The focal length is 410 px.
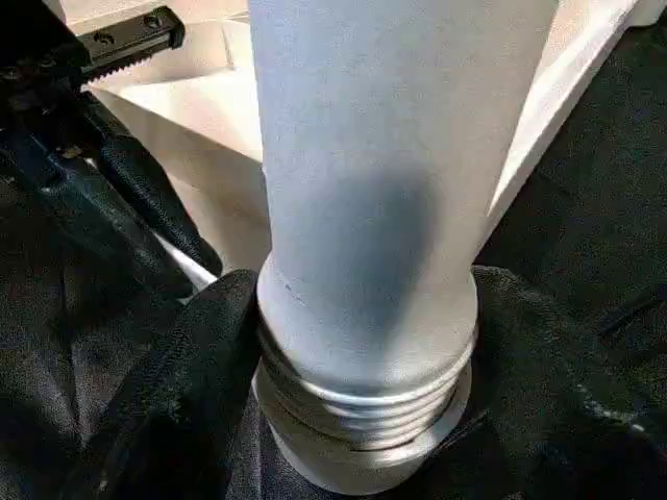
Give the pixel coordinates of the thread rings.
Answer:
(360, 401)

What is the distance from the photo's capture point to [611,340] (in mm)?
191

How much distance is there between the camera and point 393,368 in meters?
0.084
